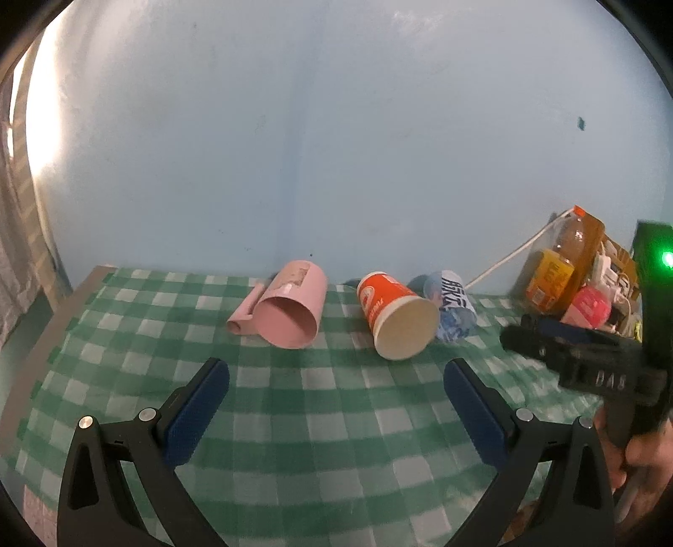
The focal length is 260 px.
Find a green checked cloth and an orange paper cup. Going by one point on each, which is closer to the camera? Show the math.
Green checked cloth: at (328, 443), depth ≈ 20.4 cm
Orange paper cup: at (403, 322), depth ≈ 28.5 cm
Comparison: 20.4 < 28.5
Closer to the camera: green checked cloth
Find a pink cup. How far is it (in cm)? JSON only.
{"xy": [286, 312], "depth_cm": 31.9}
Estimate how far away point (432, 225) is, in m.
0.403
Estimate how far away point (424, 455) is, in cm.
20.1
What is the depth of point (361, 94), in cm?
27.9
